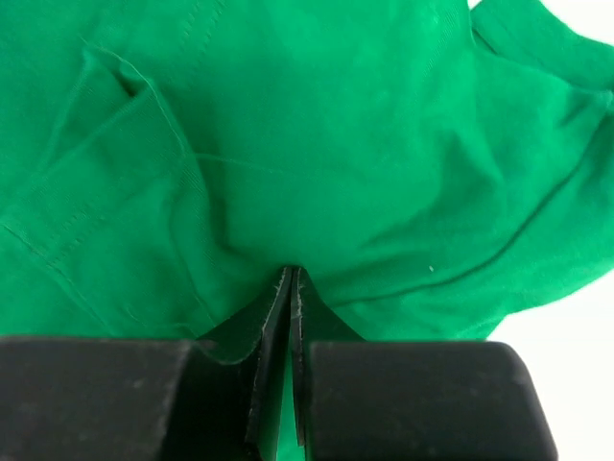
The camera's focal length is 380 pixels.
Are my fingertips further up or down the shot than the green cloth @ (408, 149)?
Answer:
Down.
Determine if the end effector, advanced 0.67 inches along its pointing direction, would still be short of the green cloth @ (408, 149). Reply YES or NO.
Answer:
YES.
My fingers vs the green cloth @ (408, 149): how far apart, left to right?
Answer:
Right: 45 millimetres.
